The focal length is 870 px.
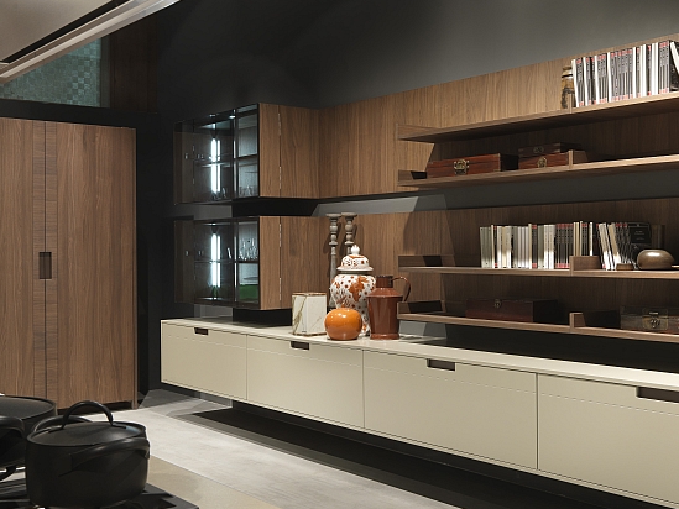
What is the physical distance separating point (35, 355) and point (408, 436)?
315 cm

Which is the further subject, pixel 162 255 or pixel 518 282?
pixel 162 255

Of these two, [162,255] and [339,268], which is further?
[162,255]

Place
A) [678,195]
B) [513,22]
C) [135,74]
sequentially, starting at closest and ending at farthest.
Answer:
[678,195] < [513,22] < [135,74]

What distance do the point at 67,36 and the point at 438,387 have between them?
2.74 meters

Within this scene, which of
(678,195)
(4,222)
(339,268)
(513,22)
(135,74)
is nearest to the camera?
(678,195)

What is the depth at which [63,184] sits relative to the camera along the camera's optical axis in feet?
20.4

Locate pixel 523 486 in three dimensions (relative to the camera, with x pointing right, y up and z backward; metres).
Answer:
(0.90, -1.13, -4.20)

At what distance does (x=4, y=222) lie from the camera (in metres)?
5.99

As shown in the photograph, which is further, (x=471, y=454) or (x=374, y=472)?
(x=374, y=472)

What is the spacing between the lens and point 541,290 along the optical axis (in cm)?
414

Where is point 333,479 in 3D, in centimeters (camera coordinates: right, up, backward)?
(-3, -114, -444)

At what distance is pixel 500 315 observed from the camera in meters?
4.04

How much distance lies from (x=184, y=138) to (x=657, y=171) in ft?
11.3

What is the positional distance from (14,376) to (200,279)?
4.69ft

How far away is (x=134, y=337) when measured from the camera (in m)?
6.52

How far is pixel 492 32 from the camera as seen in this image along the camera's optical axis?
438cm

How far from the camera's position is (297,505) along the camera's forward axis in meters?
4.00

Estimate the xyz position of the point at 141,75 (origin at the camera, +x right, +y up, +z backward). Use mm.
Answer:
(-1607, 1457, -7241)

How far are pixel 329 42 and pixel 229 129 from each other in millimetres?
842

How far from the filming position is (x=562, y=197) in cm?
404

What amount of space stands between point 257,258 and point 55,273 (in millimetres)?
1652

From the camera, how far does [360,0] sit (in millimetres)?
5239
